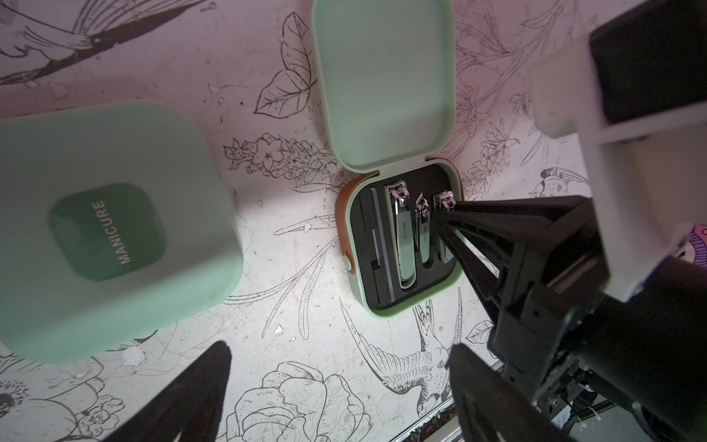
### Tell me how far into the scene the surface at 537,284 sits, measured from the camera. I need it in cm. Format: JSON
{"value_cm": 10.7}

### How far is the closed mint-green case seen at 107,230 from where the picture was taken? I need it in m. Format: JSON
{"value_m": 0.119}

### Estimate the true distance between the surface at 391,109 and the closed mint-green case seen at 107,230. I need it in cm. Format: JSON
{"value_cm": 19.1}

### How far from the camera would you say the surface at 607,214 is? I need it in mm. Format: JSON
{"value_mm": 90}

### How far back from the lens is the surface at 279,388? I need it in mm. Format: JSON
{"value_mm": 193}

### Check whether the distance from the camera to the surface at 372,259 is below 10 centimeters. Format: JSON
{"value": false}

